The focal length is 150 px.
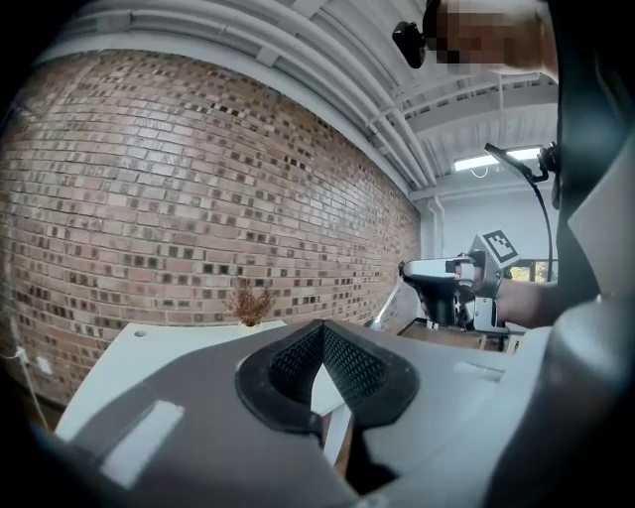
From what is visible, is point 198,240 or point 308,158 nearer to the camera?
point 198,240

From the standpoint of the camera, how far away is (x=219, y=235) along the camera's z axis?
2.115 ft

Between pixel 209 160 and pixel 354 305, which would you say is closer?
pixel 209 160

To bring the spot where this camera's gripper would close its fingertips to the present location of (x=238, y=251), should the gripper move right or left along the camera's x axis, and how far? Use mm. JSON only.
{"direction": "left", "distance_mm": 416}

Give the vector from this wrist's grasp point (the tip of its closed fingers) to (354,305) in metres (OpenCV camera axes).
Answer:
(0.313, 0.434, 1.181)

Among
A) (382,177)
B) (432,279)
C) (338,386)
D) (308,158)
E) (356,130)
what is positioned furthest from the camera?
(382,177)

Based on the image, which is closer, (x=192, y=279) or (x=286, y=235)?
(x=192, y=279)

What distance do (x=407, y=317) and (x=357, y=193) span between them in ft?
7.298

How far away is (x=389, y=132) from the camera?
4.064 feet

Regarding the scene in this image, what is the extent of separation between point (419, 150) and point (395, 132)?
17.69 inches

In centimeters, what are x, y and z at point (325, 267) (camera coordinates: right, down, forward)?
(4.9, 11.7, 107.7)

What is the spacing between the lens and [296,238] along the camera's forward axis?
924 millimetres

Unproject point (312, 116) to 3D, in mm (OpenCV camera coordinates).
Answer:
(-61, -1142, 1012)

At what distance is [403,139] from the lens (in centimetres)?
157.1

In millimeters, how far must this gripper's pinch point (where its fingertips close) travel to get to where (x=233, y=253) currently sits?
726

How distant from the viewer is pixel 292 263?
2.968ft

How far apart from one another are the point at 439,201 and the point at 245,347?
119.24 inches

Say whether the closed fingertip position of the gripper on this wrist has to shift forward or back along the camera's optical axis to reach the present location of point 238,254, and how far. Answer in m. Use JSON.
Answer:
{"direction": "forward", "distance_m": 0.594}

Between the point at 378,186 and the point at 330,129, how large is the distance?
84.4 centimetres

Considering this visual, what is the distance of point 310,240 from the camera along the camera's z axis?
0.991m

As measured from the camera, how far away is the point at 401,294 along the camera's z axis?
201.3 centimetres

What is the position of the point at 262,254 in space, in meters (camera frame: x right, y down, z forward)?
(-0.309, 0.017, 0.786)

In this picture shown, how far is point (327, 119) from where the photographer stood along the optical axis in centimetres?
111.6

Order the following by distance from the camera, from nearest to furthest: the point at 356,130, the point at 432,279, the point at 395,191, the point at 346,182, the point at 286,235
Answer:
the point at 432,279, the point at 286,235, the point at 346,182, the point at 356,130, the point at 395,191

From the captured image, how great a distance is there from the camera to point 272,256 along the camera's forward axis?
0.823 meters

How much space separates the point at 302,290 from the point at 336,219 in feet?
1.969

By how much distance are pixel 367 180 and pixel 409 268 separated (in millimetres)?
1561
